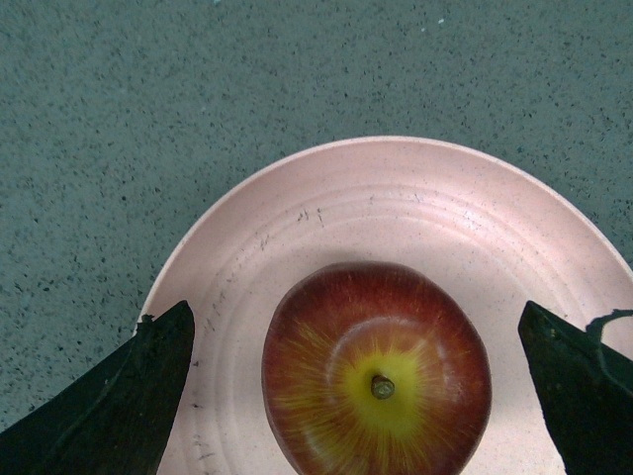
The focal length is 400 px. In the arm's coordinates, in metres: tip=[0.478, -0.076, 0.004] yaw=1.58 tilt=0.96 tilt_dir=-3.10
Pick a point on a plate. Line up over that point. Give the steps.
Plate: at (396, 208)
Where the gripper would land: (352, 326)
Gap right in the image: about 0.027 m
Gap up in the image: about 0.073 m
Image right, in the arm's axes = (cos(yaw), sin(yaw)) = (cos(1.58), sin(1.58)) = (-0.009, 1.000)
Image up, in the arm's axes = (-sin(yaw), cos(yaw)) = (-1.000, -0.009)
Move = gap right * image right + gap up * image up = 0.027 * (-0.009, 1.000) + 0.073 * (-1.000, -0.009) = (-0.073, 0.026) m
New position = tip + move = (0.478, -0.076) + (-0.073, 0.026) = (0.405, -0.050) m
Length of the move = sqrt((-0.073)^2 + 0.026^2) = 0.077 m
Lined up before the move (within 0.02 m)? 0.077 >= 0.02, so no
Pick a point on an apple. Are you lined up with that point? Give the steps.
Apple: at (376, 371)
Where the gripper would land: (352, 326)
Gap right in the image: about 0.007 m
Gap up in the image: about -0.012 m
Image right, in the arm's axes = (cos(yaw), sin(yaw)) = (cos(1.58), sin(1.58)) = (-0.009, 1.000)
Image up, in the arm's axes = (-sin(yaw), cos(yaw)) = (-1.000, -0.009)
Move = gap right * image right + gap up * image up = 0.007 * (-0.009, 1.000) + (-0.012) * (-1.000, -0.009) = (0.012, 0.007) m
New position = tip + move = (0.478, -0.076) + (0.012, 0.007) = (0.490, -0.069) m
Length of the move = sqrt(0.012^2 + 0.007^2) = 0.014 m
Lined up (within 0.02 m)? 0.014 < 0.02, so yes
